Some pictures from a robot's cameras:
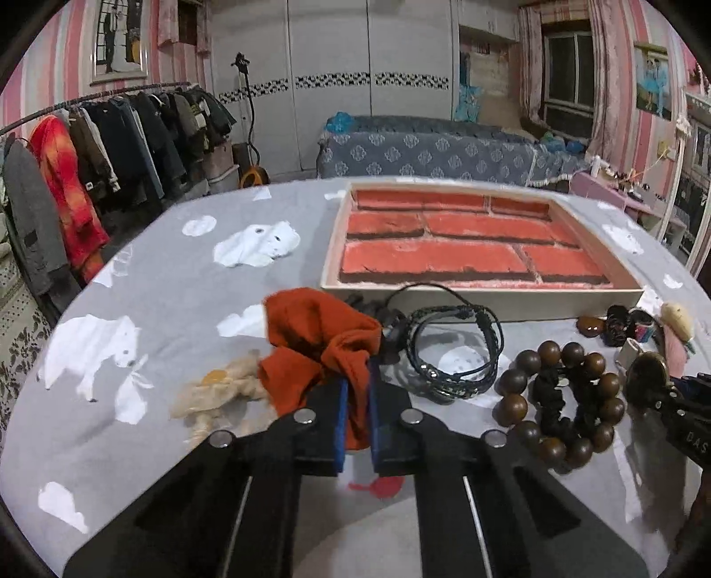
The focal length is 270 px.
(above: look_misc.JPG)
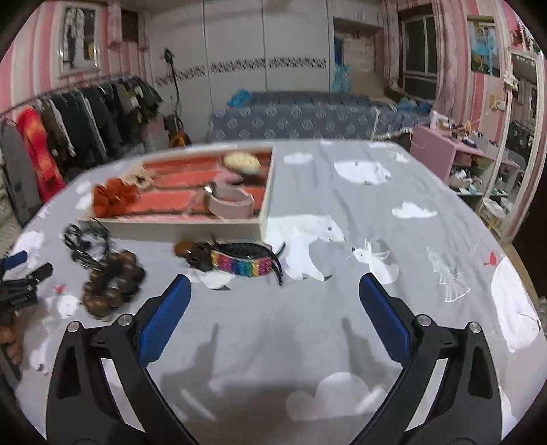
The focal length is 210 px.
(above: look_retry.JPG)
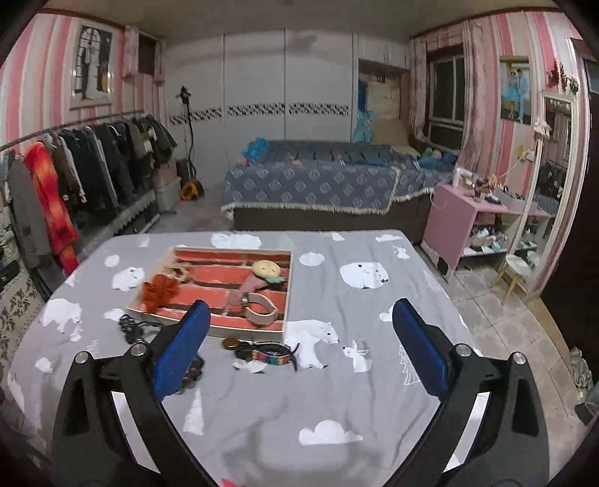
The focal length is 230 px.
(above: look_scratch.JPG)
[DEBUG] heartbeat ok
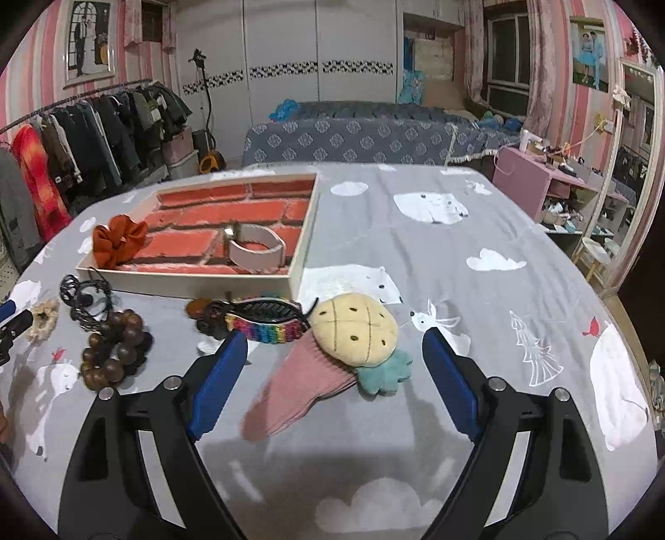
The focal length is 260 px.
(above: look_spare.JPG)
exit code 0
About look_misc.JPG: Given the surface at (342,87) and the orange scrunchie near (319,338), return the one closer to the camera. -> The orange scrunchie near (319,338)
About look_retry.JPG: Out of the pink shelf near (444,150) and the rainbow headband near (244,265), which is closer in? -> The rainbow headband
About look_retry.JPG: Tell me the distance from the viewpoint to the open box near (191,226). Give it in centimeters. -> About 23cm
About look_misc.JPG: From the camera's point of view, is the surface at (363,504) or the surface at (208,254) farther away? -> The surface at (208,254)
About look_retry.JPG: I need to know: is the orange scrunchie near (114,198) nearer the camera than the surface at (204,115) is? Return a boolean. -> True
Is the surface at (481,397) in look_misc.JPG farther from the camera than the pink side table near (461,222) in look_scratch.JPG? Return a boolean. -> False
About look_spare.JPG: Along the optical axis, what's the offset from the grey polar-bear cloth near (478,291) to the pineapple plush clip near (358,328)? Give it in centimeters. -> About -6cm
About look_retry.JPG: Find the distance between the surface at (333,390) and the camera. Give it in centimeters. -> About 11cm
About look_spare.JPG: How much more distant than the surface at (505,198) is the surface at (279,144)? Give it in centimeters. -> About 98cm
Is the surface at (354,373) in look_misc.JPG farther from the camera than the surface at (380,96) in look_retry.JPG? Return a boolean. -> False
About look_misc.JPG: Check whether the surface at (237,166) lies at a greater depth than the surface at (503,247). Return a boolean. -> True
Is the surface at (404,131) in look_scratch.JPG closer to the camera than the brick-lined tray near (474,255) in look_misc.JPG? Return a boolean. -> False
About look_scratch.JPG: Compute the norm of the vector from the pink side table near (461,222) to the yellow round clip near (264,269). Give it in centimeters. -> About 156cm
